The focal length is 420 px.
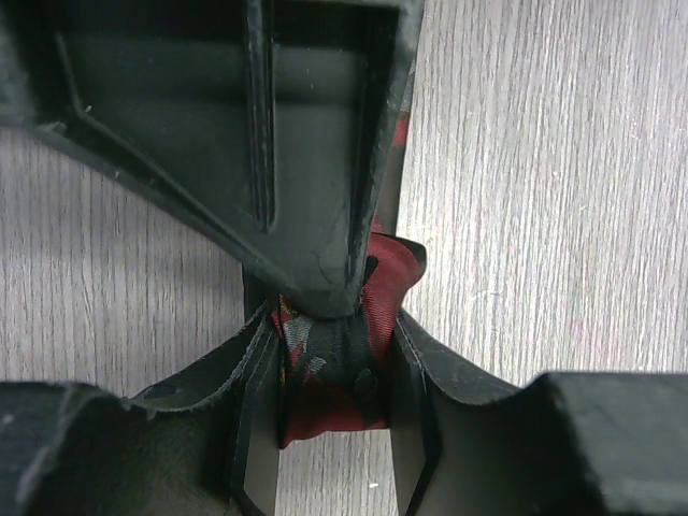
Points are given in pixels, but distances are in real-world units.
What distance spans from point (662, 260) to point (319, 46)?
0.18m

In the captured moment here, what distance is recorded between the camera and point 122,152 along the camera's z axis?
0.250 ft

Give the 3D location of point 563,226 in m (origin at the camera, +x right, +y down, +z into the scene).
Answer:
(0.089, -0.014, 0.171)

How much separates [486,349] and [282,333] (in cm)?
9.5

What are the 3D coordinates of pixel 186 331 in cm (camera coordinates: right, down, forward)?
(-5.8, 2.6, 15.3)

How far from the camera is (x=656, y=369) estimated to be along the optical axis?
7.18 inches

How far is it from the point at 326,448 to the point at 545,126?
0.15 metres

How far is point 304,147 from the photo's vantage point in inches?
3.24

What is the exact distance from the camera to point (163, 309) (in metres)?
0.15

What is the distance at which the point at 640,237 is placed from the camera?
0.18 m

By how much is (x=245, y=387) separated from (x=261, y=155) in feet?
0.15

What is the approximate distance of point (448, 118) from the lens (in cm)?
16.0

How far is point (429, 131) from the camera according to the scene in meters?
0.16

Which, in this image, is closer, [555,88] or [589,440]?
[589,440]

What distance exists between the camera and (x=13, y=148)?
0.14 meters

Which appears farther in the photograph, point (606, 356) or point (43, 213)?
point (606, 356)

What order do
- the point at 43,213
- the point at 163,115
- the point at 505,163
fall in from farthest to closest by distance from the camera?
the point at 505,163, the point at 43,213, the point at 163,115

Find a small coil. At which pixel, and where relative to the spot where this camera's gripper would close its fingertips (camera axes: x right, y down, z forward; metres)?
(334, 377), offset (0.001, 0.014, -0.035)
